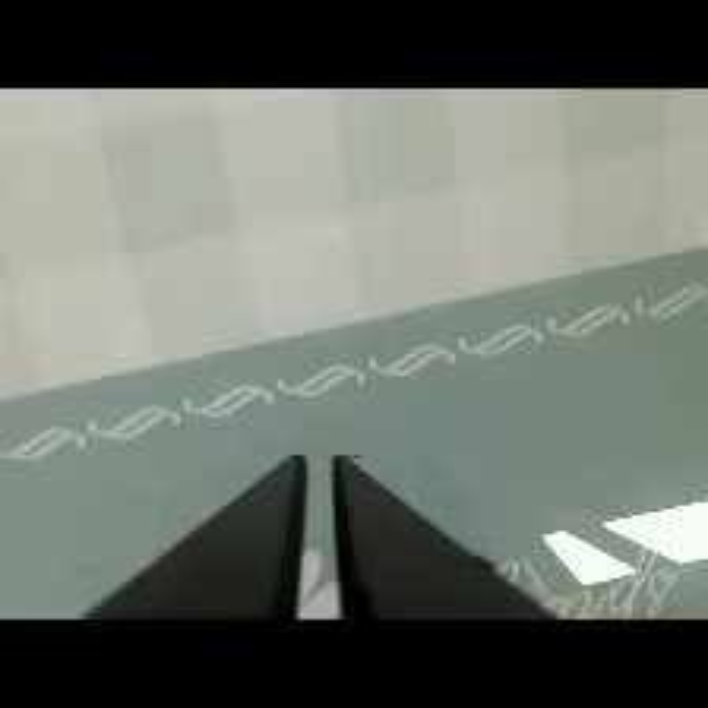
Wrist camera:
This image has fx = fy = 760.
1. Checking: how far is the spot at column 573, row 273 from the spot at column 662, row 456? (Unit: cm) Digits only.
9.0
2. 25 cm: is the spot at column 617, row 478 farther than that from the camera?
yes
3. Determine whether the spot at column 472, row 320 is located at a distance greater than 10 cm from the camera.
yes
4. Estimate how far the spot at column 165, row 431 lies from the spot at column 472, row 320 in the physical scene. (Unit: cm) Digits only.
12.3
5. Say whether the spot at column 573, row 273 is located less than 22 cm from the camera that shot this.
no
